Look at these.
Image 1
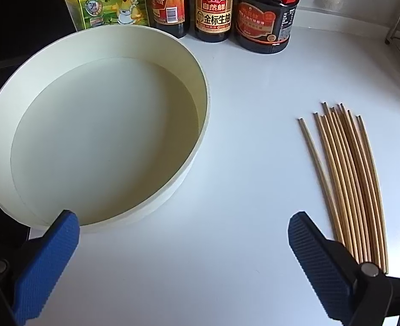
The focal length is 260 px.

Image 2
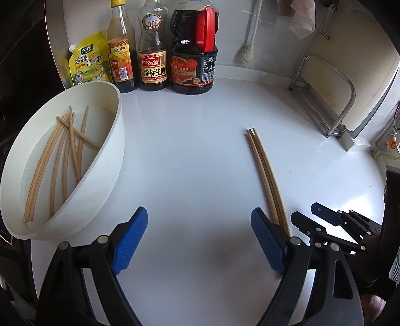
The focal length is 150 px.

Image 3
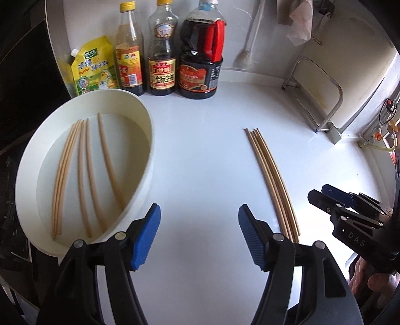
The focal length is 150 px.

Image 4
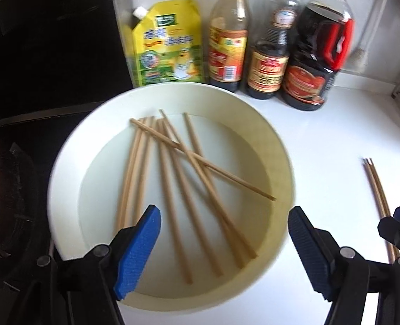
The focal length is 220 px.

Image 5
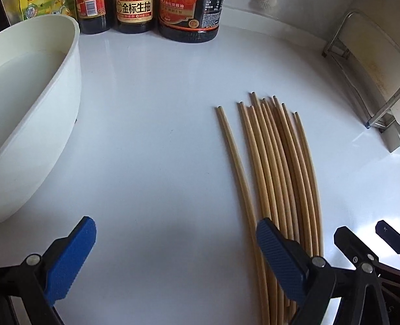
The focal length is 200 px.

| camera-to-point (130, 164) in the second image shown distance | 21.3cm. |
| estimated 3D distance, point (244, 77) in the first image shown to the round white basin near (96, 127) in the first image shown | 23.1cm. |
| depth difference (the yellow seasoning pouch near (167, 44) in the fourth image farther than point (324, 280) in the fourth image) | 28.6cm. |
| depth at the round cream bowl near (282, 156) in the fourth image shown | 23.8cm. |
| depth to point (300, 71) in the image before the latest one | 31.5cm. |
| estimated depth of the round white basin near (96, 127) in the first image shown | 31.2cm. |
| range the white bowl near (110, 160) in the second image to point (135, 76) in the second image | 25.8cm. |
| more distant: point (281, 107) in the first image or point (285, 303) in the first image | Point (281, 107) in the first image. |
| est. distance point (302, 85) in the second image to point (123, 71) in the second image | 54.4cm. |
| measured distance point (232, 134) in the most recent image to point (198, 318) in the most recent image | 17.3cm. |
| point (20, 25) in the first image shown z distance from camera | 33.9cm. |
